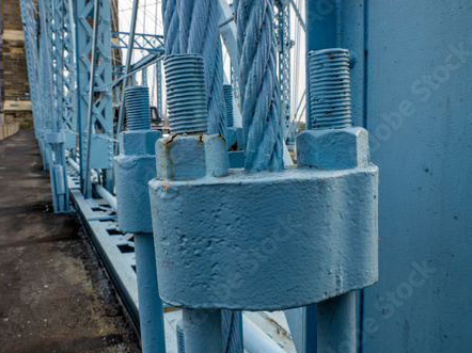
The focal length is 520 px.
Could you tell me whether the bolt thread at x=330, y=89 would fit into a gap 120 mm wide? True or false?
True.

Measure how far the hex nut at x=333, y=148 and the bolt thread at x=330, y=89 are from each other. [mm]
80 mm.

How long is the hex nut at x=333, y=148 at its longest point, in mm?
86 mm.

